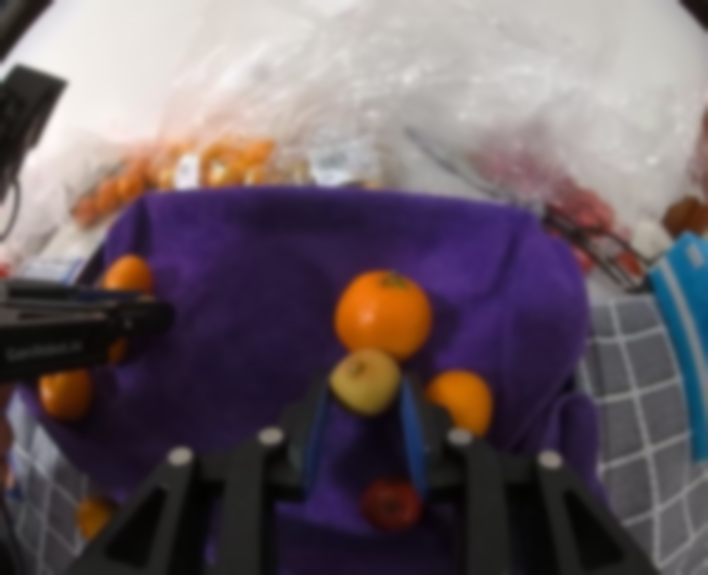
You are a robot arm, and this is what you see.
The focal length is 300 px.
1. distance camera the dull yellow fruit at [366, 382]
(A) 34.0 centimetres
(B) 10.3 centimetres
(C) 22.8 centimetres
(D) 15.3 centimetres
B
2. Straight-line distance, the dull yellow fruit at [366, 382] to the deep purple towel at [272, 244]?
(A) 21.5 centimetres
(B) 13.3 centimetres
B
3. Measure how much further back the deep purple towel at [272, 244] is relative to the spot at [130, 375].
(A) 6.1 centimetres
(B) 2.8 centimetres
A
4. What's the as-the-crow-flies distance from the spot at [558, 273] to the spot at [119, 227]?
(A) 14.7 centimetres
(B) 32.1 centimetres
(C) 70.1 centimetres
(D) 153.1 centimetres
B
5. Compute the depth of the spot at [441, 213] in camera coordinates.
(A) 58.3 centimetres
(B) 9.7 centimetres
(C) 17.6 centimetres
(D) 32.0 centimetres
C
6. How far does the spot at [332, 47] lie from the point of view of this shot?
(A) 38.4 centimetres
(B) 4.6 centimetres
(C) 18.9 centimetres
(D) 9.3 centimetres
C
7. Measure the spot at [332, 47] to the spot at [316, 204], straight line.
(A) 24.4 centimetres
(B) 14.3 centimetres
B
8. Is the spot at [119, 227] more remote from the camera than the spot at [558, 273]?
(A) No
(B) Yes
B
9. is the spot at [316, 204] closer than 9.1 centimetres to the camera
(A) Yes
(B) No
B
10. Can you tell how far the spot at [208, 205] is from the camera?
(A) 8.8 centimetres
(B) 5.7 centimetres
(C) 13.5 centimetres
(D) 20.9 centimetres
D
